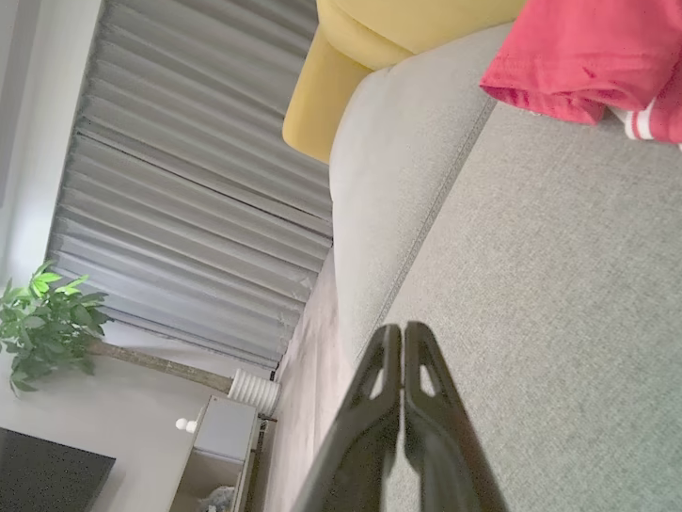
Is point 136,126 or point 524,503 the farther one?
point 136,126

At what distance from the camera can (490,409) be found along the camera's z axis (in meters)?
0.21

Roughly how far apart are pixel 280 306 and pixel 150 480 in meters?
1.75

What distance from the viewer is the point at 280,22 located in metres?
3.49

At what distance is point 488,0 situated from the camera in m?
0.65

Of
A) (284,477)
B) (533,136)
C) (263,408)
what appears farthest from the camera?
(263,408)

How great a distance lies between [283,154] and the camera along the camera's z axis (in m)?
3.78

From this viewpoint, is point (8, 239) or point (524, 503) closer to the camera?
point (524, 503)

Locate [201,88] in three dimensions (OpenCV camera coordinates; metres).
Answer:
(-0.990, -1.203, 3.616)

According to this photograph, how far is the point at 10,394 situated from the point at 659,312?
3.73 m

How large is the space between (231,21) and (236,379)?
2560 mm

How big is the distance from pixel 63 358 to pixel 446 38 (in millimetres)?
3332

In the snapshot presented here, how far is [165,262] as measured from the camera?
4.02 metres

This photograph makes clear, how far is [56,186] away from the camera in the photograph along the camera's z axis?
12.298ft

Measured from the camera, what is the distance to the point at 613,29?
170 millimetres

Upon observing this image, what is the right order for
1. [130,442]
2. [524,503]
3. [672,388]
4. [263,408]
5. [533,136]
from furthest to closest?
1. [263,408]
2. [130,442]
3. [533,136]
4. [524,503]
5. [672,388]

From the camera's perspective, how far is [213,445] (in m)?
2.82

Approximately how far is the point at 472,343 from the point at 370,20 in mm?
1324

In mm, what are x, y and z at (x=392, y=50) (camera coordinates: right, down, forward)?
(182, -702, 1652)

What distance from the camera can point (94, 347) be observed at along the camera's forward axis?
3.46 meters

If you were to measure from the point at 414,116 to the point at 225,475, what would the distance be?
2705 mm

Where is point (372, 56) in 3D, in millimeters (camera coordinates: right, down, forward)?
(136, -807, 1970)

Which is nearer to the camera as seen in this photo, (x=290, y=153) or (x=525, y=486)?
(x=525, y=486)
